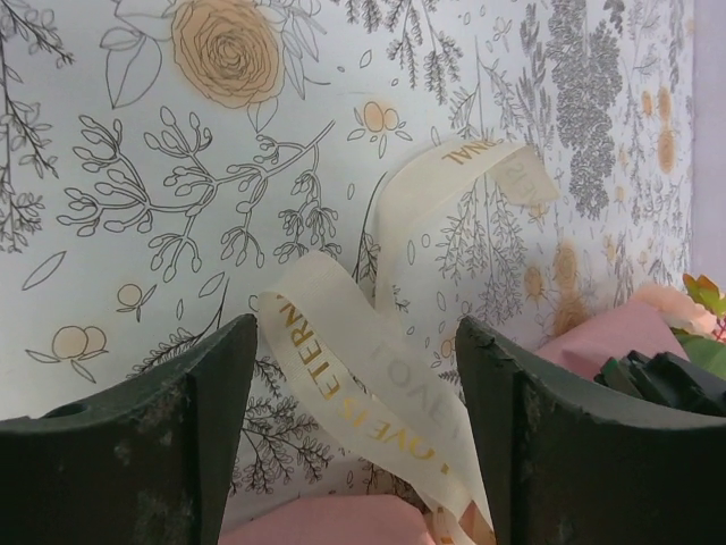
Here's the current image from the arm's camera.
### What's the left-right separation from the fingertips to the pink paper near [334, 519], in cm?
It's 0.8 centimeters to the left.

